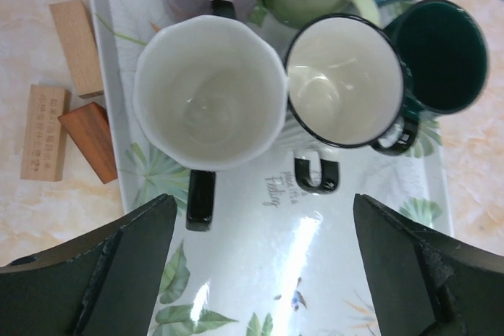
Looking down the gripper's axis, the fingertips are behind the leaf-print tray at (263,276) by 2.5 cm.
Along the tool axis, the white mug at (345,66) sits beyond the tool tip by 13.1 cm.
I need to move sideways to line up with the white mug at (345,66), and the move is 6.3 cm right.
